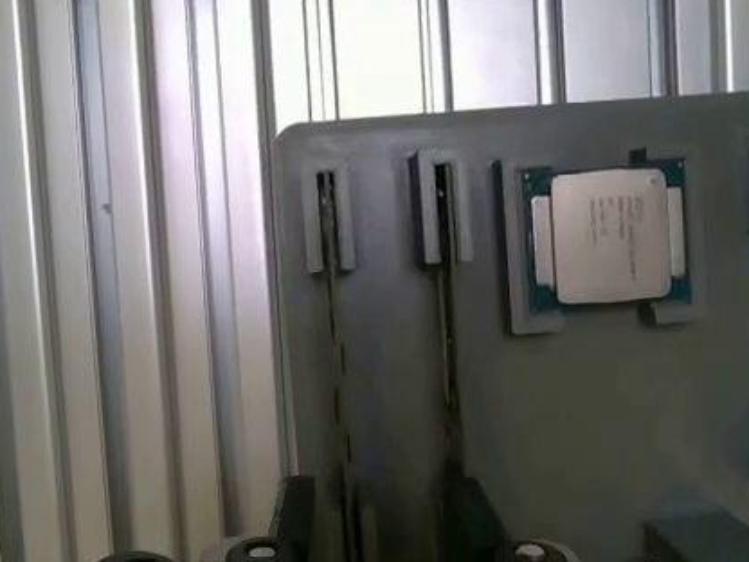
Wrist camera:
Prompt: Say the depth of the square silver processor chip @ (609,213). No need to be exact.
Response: 23 centimetres

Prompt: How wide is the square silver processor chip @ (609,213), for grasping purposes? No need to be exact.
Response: 4 centimetres

